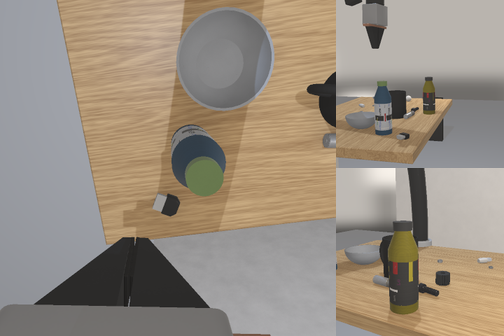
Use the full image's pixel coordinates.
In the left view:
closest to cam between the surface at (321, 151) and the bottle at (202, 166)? bottle at (202, 166)
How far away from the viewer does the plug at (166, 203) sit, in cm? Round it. 39
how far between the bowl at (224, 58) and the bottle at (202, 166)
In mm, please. 186
